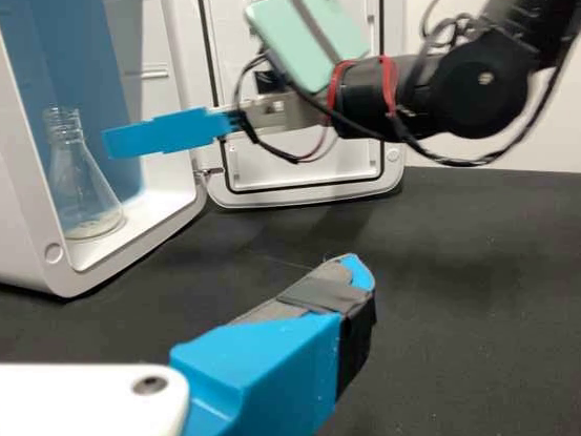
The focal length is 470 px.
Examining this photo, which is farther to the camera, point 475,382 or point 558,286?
point 558,286

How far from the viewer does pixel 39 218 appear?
16.36 inches

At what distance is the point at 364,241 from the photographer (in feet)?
1.722

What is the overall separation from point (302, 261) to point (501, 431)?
0.833 ft

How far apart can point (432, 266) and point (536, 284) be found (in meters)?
0.088

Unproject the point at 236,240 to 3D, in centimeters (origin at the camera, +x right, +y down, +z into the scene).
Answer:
(-6.4, 2.6, 55.7)

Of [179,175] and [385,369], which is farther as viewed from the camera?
[179,175]

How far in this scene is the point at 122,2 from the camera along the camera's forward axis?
563 mm

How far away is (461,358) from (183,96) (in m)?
0.440

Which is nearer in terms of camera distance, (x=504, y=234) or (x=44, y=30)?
(x=504, y=234)

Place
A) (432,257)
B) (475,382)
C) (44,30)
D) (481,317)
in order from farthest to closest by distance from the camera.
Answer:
(44,30) → (432,257) → (481,317) → (475,382)

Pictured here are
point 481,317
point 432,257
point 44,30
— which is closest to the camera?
point 481,317

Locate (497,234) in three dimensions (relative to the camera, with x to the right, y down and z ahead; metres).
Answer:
(0.221, 0.018, 0.511)

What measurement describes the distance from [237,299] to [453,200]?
0.328 m

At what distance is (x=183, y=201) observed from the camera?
2.005ft

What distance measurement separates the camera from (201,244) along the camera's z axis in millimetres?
553

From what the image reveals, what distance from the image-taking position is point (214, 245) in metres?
0.547

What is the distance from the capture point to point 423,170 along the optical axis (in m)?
0.730

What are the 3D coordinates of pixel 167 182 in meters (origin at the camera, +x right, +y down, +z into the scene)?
(-0.168, -0.049, 0.637)

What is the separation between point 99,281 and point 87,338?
0.090m

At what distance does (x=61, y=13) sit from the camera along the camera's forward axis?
0.590m

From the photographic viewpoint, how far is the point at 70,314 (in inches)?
17.16

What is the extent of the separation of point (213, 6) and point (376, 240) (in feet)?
1.091
